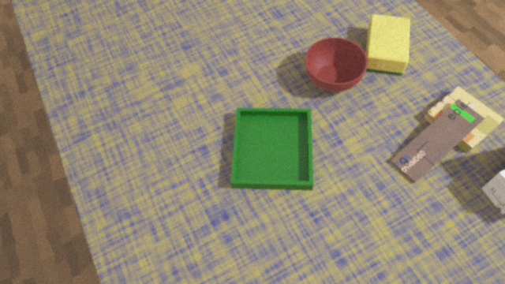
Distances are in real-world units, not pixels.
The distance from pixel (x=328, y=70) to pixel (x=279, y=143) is 158 millimetres.
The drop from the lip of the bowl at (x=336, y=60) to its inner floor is 39 millimetres.
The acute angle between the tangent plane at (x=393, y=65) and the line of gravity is 0°.
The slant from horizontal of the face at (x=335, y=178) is 0°.
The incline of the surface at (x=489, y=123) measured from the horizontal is 1°.
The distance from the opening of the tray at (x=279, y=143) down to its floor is 12 millimetres.
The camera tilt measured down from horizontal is 60°.
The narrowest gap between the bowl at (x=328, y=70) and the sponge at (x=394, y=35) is 5 millimetres.
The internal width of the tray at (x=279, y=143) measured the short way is 99 millimetres.
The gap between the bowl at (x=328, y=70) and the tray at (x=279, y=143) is 38 millimetres.
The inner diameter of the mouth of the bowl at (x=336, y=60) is 89 millimetres.
